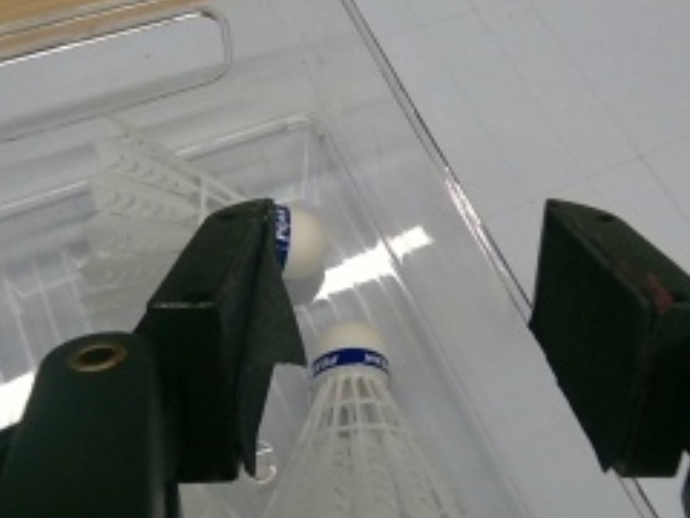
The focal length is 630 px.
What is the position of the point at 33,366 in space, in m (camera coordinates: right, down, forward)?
(-0.107, 0.037, 0.217)

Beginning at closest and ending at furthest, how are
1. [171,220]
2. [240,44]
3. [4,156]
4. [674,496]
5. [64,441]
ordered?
[64,441] < [171,220] < [674,496] < [4,156] < [240,44]

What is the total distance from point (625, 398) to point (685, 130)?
24.7 centimetres

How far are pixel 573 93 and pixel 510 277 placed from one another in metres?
0.10

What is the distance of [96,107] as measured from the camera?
0.27 metres

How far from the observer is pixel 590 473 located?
0.21m

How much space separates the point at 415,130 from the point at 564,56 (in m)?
0.09

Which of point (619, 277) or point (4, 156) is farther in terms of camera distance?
point (4, 156)

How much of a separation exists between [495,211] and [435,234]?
0.094 feet

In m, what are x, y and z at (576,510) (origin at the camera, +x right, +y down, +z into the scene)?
(0.081, 0.087, 0.208)

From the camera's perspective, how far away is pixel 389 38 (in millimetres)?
294

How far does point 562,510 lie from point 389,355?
8.1 cm

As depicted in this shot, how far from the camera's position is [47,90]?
267 mm

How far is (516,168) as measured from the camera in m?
0.27

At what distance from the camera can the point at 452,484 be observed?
20.9 cm

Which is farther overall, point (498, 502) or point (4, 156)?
point (4, 156)

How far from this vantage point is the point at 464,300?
0.786 ft

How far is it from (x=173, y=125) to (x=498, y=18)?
162 mm

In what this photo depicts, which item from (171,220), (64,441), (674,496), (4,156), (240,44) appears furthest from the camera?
(240,44)

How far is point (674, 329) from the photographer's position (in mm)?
76

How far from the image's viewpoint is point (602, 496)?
0.691 ft

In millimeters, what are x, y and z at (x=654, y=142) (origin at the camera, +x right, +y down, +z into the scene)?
(141, -53, 279)

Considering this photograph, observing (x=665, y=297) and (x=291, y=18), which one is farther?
(x=291, y=18)
